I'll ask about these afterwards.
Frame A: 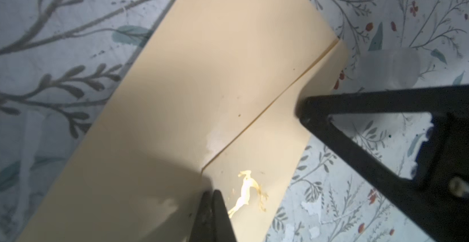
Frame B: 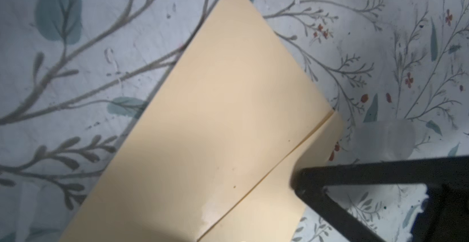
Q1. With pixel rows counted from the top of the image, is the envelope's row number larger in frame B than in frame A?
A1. yes

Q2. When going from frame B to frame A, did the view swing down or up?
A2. down

